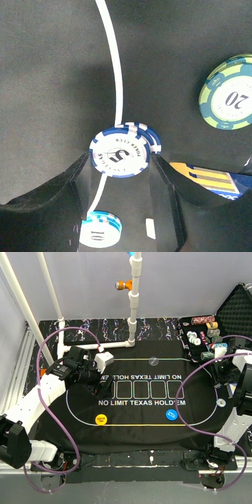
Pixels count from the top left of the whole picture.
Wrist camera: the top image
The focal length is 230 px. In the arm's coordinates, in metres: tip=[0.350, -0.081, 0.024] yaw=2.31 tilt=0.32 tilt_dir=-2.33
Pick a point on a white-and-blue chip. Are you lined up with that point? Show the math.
White-and-blue chip: at (120, 154)
Where the gripper would land: (120, 157)
Offset right in the picture ≈ 0.000 m
Offset up in the picture ≈ 0.003 m
Picture right, in the arm's axes = (cos(yaw), sin(yaw)) = (cos(2.31), sin(2.31)) = (-0.674, 0.739)
Picture up, in the arm's axes = (-sin(yaw), cos(yaw)) = (-0.739, -0.674)
Move = offset right × picture right + offset up × picture up = 0.000 × (-0.674, 0.739) + 0.003 × (-0.739, -0.674) = (-0.002, -0.002) m
Target = tip + move = (0.350, -0.081) + (-0.002, -0.002) = (0.348, -0.083) m
Length of the move = √((-0.002)² + (-0.002)²) = 0.003 m
Lined up (within 0.02 m)? 0.003 < 0.02, so yes
